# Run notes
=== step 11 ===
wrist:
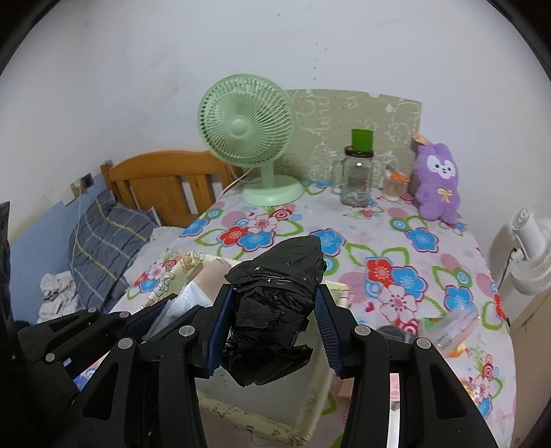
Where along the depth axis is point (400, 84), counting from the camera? 37.7 centimeters
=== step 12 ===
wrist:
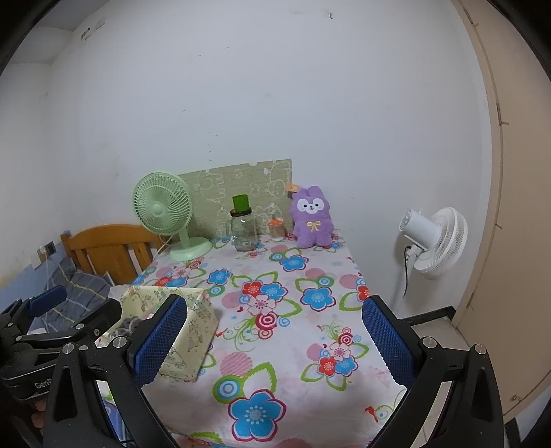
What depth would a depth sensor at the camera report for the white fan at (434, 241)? 60.3 centimeters
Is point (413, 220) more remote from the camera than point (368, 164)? no
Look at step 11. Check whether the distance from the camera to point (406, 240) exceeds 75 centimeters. no
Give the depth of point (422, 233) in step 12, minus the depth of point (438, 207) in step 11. 22.2 centimeters
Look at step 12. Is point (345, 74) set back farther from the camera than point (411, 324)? no
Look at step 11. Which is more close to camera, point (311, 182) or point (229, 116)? point (229, 116)
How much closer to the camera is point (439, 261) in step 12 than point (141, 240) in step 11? 23.0 centimeters
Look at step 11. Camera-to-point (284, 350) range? 8.5 centimeters
